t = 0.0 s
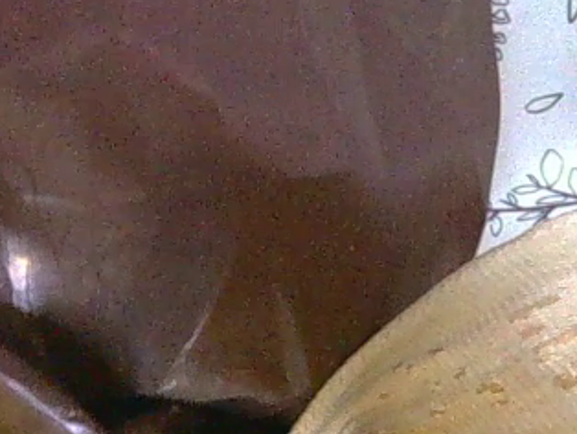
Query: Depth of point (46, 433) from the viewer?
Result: 7.7 cm
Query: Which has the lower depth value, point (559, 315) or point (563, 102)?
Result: point (559, 315)
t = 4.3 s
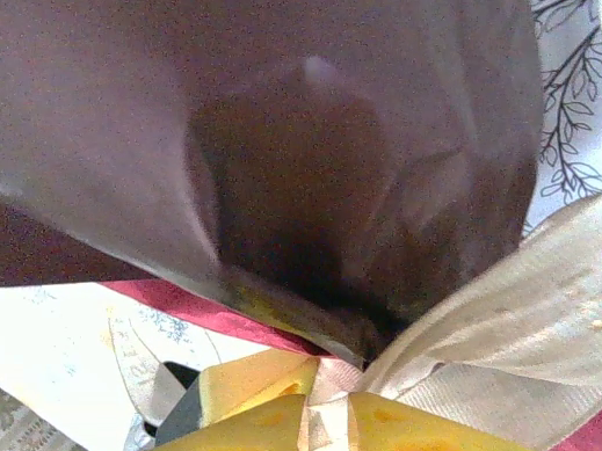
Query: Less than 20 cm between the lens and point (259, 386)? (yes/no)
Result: yes
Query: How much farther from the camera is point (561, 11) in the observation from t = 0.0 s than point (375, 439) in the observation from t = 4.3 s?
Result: 4.4 cm
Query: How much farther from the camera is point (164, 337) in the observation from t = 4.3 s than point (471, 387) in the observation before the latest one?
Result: 19.1 cm
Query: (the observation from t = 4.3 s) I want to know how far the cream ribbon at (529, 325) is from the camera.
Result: 9.3 cm
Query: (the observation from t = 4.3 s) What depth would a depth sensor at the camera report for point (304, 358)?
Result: 11.8 cm
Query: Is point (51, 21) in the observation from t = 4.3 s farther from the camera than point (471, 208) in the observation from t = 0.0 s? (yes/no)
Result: no
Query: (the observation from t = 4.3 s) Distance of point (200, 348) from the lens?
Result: 26.2 cm
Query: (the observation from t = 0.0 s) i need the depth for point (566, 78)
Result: 11.7 cm
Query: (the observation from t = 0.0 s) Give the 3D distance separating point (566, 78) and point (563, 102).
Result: 0.4 cm
